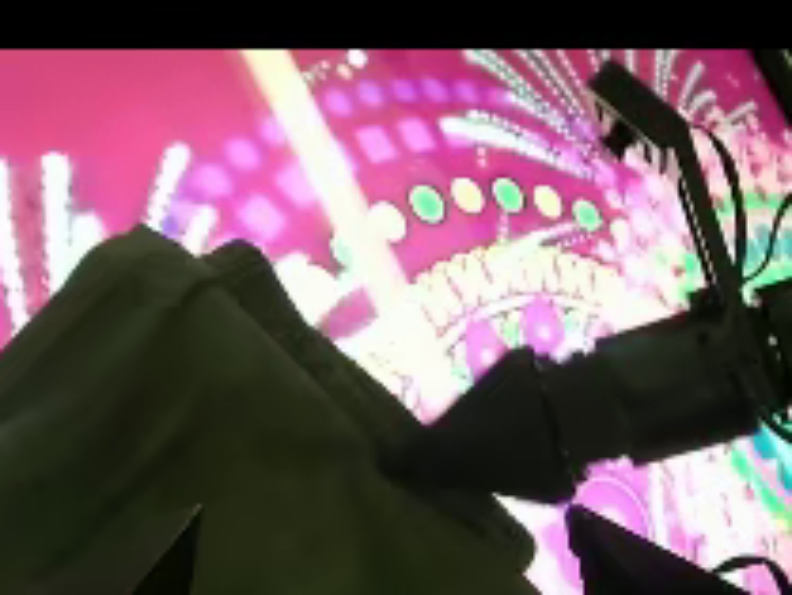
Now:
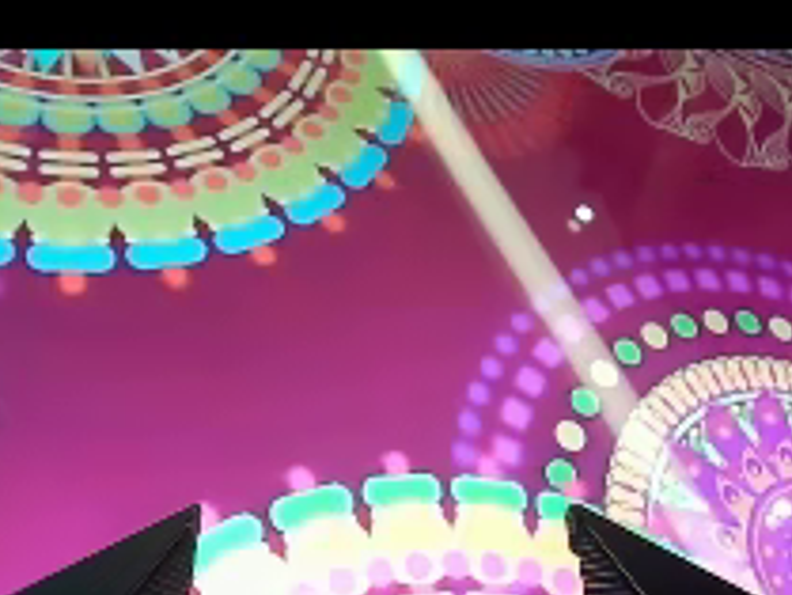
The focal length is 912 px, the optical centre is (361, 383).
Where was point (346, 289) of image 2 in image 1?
out of view
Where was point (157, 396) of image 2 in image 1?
out of view
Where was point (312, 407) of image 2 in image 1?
out of view
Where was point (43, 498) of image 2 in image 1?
out of view
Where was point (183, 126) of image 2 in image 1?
out of view
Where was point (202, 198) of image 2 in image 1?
out of view
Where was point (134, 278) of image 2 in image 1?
out of view
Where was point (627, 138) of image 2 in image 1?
out of view
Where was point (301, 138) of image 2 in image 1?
out of view
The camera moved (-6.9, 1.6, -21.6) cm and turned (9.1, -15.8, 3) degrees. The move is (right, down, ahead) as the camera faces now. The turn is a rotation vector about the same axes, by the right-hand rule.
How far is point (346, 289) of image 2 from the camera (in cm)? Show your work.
In image 1: out of view, so can't triangulate
Estimated depth ≈ 62.1 cm
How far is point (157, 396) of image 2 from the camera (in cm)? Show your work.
In image 1: out of view, so can't triangulate
Estimated depth ≈ 55.0 cm
